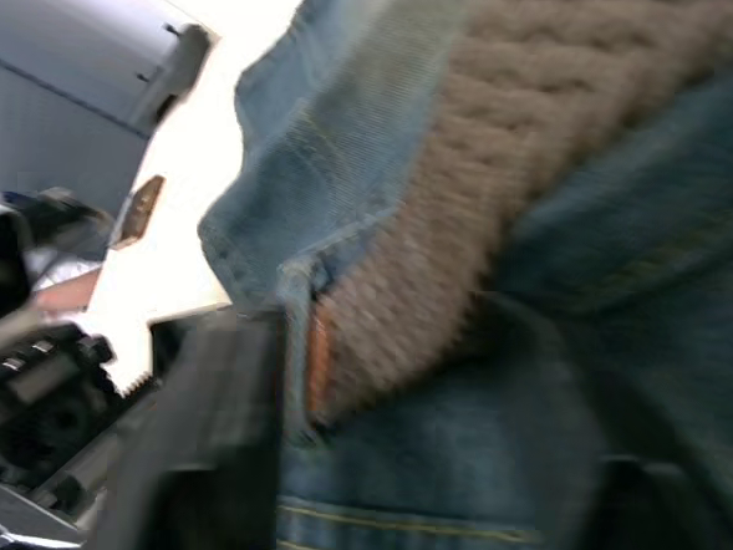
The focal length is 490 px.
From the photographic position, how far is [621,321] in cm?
8.3

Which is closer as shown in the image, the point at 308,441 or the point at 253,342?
the point at 253,342

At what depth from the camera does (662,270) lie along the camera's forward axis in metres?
0.081

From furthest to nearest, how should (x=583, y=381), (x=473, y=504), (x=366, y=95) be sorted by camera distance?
(x=366, y=95) → (x=473, y=504) → (x=583, y=381)

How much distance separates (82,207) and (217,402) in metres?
0.178

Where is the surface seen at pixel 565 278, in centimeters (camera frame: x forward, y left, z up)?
(8.4, -3.4, -0.1)

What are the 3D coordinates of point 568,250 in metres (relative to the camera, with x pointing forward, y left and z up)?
(0.084, -0.034, 0.004)

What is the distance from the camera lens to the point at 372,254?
0.339 feet

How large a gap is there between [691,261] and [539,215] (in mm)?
25

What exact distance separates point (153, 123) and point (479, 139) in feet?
2.824

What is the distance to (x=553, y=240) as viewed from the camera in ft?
0.274

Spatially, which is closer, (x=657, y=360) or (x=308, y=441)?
(x=657, y=360)

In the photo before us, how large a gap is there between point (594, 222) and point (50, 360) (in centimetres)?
17.1

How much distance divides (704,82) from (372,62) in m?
0.118

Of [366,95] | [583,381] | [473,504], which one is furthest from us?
[366,95]

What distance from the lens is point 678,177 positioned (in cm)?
7.8

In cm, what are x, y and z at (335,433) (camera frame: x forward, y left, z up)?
(10.9, 0.7, -3.5)

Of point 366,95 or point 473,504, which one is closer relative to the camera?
point 473,504

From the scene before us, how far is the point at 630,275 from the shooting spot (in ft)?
0.272

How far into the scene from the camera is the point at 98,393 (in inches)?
6.81

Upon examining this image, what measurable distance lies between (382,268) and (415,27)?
0.106 meters

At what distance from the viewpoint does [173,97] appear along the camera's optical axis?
768 mm

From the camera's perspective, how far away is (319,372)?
11.1cm
